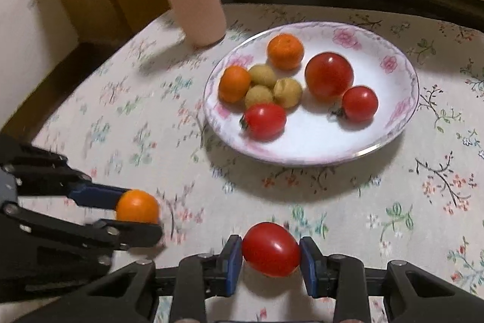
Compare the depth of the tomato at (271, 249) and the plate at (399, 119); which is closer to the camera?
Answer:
The tomato is closer.
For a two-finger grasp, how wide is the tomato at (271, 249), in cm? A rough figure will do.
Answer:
That'd be about 3cm.
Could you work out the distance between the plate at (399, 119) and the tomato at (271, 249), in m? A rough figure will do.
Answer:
It comes to 0.13m.
